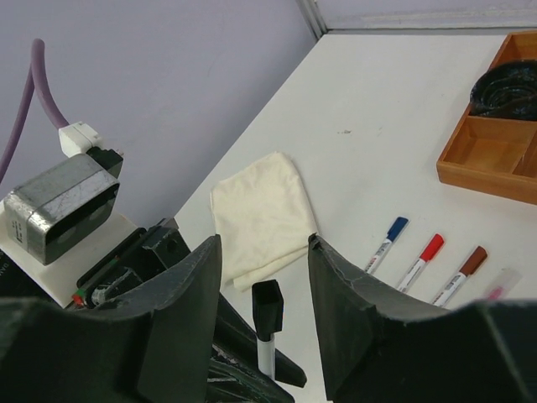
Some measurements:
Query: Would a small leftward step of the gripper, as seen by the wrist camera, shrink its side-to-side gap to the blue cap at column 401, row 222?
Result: No.
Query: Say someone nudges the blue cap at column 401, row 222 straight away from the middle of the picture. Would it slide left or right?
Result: Right.
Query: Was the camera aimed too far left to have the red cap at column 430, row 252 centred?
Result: Yes.
